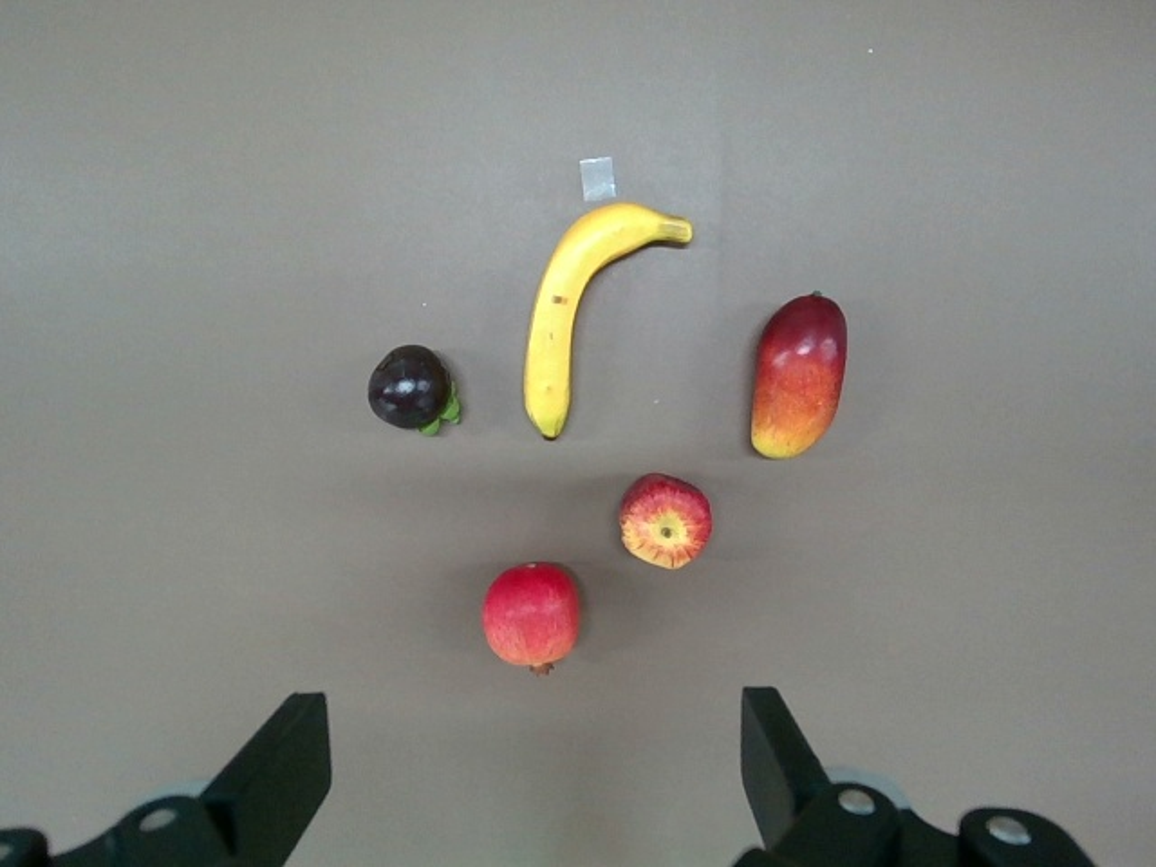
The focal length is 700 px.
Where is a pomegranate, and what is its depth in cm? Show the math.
Pixel: (531, 615)
Endpoints: (531, 564), (531, 669)
Apparent size = 669 - 564 = 105 px
True size ~ 8.0 cm
Distance from the camera = focal length * true size / apparent size = 700 * 8.0 / 105 = 53.3 cm
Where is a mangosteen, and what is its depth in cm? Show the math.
Pixel: (410, 387)
Endpoints: (410, 345), (410, 428)
Apparent size = 428 - 345 = 83 px
True size ~ 6.1 cm
Distance from the camera = focal length * true size / apparent size = 700 * 6.1 / 83 = 51.4 cm
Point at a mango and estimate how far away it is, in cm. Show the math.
Pixel: (797, 374)
Endpoints: (792, 458), (806, 296)
Apparent size = sqrt((806 - 792)**2 + (458 - 296)**2) = 163 px
True size ~ 11.7 cm
Distance from the camera = focal length * true size / apparent size = 700 * 11.7 / 163 = 50.2 cm
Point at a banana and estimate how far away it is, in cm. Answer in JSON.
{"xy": [569, 306], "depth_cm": 50.6}
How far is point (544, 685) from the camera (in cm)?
60.1
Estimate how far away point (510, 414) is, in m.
0.56
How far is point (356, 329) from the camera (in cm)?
55.0
